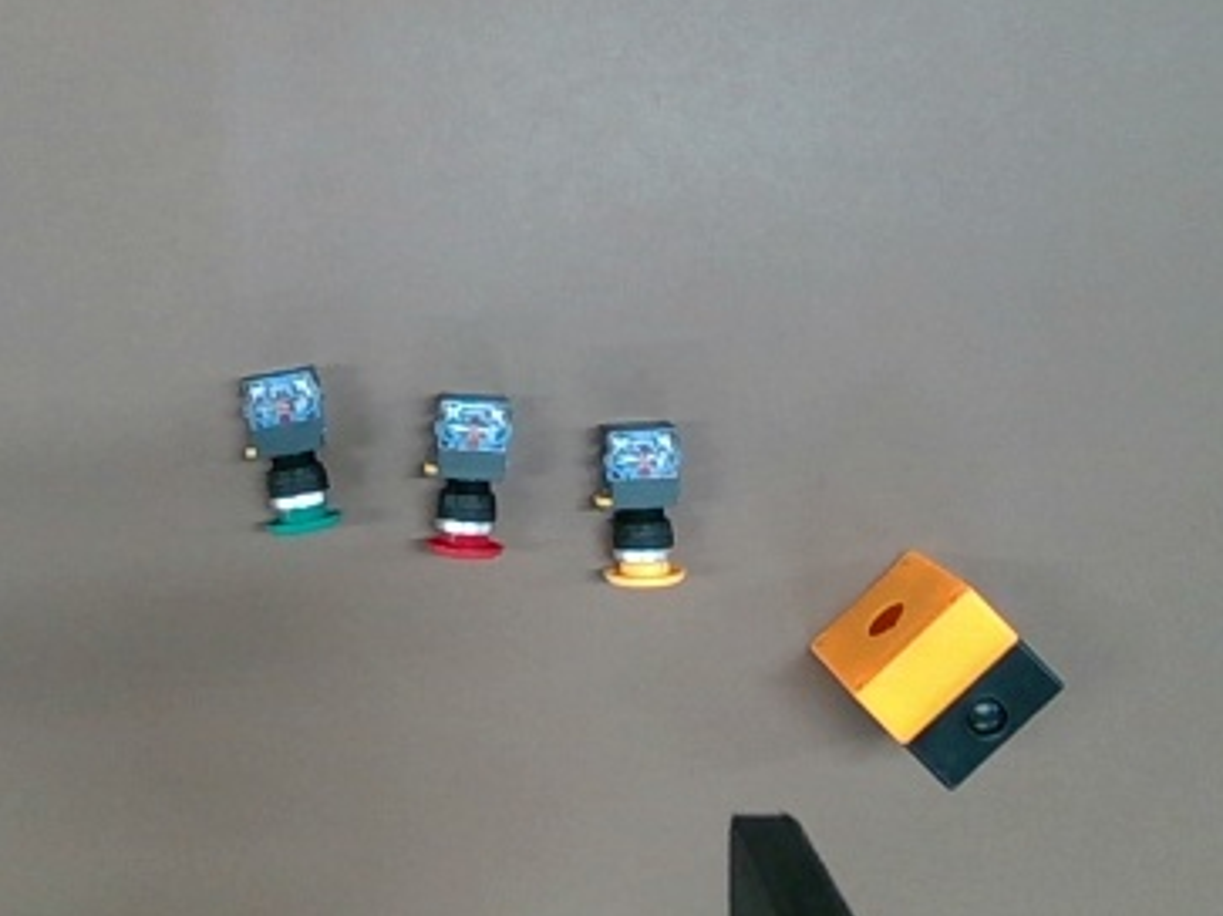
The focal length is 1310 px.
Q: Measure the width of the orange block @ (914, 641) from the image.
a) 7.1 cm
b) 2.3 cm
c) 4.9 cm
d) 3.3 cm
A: a
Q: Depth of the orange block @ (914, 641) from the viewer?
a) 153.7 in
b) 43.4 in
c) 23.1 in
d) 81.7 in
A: c
